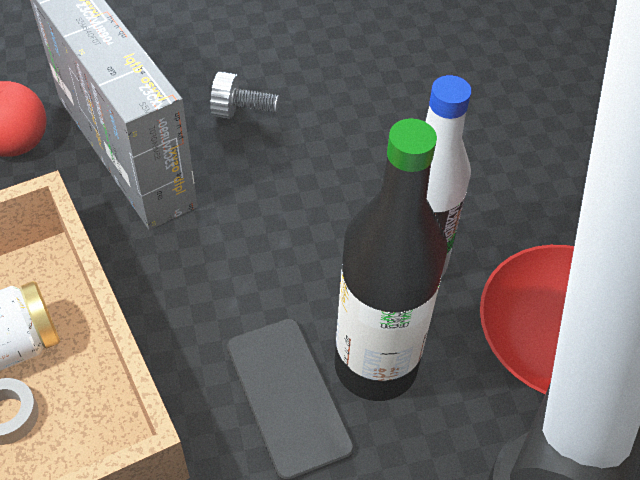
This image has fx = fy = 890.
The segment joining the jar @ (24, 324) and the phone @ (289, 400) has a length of 23.3 cm.
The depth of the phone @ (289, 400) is 76.8 cm.
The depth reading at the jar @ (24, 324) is 74.6 cm.
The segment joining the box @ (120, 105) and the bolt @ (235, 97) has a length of 20.5 cm.
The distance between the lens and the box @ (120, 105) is 76.7 cm.
